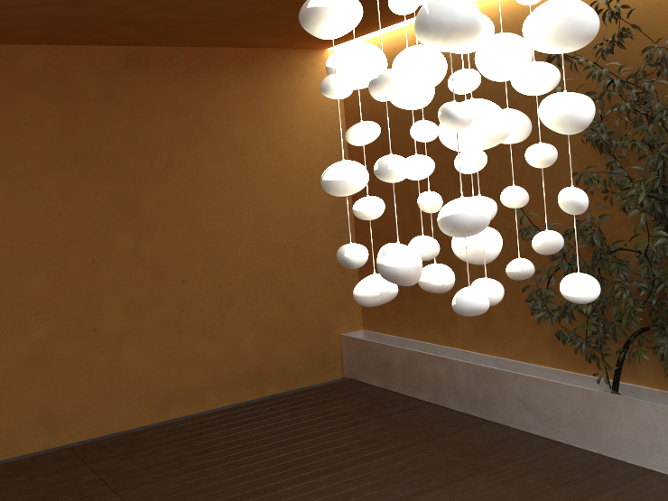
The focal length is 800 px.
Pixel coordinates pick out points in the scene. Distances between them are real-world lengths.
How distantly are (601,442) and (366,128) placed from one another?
11.7ft

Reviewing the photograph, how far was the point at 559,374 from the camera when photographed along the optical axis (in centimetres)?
543

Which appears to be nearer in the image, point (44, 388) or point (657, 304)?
point (657, 304)

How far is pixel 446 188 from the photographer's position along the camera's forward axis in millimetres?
6217

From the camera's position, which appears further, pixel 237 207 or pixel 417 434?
pixel 237 207

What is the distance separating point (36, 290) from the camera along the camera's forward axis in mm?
5954

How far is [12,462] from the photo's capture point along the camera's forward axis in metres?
5.76

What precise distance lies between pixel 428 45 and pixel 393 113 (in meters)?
5.15

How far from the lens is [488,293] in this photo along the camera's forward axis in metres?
1.79

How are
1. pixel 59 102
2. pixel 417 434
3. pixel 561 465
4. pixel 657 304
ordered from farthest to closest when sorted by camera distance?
pixel 59 102 > pixel 417 434 > pixel 561 465 > pixel 657 304

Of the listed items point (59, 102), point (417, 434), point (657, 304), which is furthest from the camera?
point (59, 102)

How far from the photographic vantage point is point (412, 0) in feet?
6.11

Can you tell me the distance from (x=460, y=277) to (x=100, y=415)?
298 centimetres

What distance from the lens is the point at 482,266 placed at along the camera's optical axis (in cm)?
598

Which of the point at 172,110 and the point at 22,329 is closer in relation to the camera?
the point at 22,329

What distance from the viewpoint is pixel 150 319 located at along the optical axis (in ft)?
21.0

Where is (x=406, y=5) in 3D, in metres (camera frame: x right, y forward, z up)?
(0.17, 1.87, 0.58)

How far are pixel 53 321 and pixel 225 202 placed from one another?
1662mm

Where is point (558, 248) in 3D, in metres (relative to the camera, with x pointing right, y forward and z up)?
(0.54, 1.93, 0.00)

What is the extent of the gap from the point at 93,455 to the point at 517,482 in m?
2.99

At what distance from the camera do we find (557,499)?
4.31 m

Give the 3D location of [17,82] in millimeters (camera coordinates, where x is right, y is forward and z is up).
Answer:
(-2319, 5831, 1231)

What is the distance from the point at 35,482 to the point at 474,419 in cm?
302
